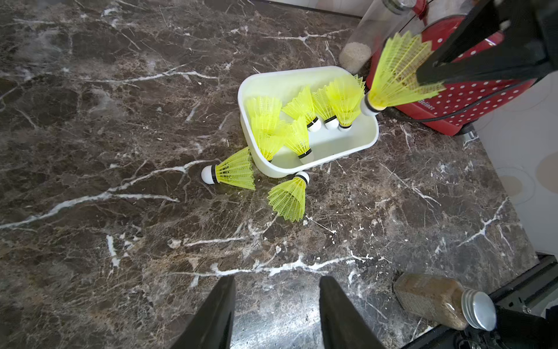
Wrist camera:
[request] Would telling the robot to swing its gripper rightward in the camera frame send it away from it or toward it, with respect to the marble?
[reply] away from it
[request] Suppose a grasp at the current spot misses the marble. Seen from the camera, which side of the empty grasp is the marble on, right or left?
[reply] left
